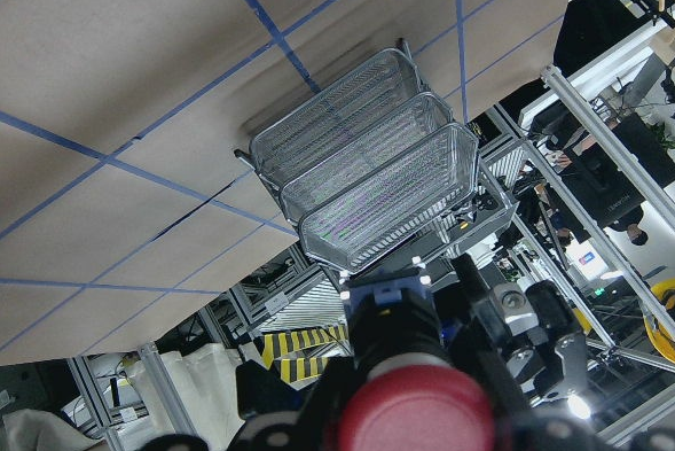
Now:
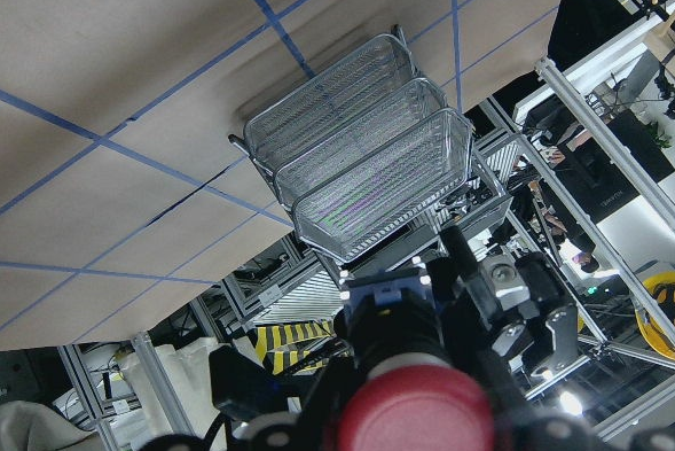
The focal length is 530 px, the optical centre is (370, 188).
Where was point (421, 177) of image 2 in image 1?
[427, 189]
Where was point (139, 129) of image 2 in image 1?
[145, 147]
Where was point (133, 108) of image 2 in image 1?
[139, 127]
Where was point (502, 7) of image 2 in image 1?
[507, 17]
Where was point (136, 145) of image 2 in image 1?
[143, 162]
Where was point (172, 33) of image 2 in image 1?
[177, 54]
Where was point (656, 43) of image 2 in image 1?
[662, 46]
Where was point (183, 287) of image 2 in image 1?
[191, 298]
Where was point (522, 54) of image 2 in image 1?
[527, 62]
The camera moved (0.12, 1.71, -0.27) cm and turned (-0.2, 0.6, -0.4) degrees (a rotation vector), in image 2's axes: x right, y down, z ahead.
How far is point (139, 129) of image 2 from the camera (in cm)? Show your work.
In image 1: (145, 147)
Lens distortion: small
Corrected for the turn = (145, 147) rotated by (0.2, -0.6, 0.4) degrees = (139, 143)
Disparity in y = 143 − 129 = 14 px
Pixels from centre = 143 − 188 = -45 px
Depth = (focal length × move down − pixels from centre × move ahead) / disparity = (530 × 1.71 − (-45) × (-0.27)) / 14 = (906.3 − 12.15) / 14 = 894.15 / 14 = 63.9 cm
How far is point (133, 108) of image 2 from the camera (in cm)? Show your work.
In image 1: (139, 127)
Lens distortion: small
Corrected for the turn = (139, 127) rotated by (0.2, -0.6, 0.4) degrees = (133, 123)
Disparity in y = 123 − 108 = 15 px
Pixels from centre = 123 − 188 = -65 px
Depth = (focal length × move down − pixels from centre × move ahead) / disparity = (530 × 1.71 − (-65) × (-0.27)) / 15 = (906.3 − 17.55) / 15 = 888.75 / 15 = 59.2 cm
